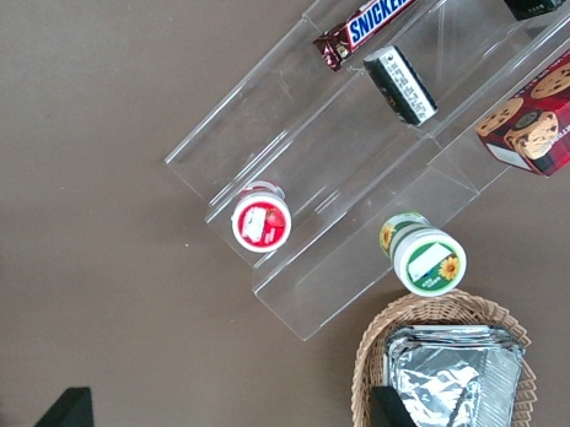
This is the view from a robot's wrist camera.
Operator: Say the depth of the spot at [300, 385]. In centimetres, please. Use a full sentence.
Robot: The z-distance from the camera to the spot at [300, 385] is 65.7 cm.
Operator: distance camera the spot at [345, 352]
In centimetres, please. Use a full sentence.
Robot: The depth of the spot at [345, 352] is 64.7 cm.
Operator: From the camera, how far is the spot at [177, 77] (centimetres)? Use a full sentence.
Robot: The spot at [177, 77] has a depth from the camera of 55.0 cm.
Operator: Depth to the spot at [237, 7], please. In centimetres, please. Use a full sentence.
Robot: The z-distance from the camera to the spot at [237, 7] is 53.5 cm.
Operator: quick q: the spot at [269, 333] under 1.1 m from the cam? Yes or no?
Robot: Yes.
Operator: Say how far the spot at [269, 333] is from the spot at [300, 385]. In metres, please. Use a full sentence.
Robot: The distance of the spot at [269, 333] from the spot at [300, 385] is about 0.090 m.
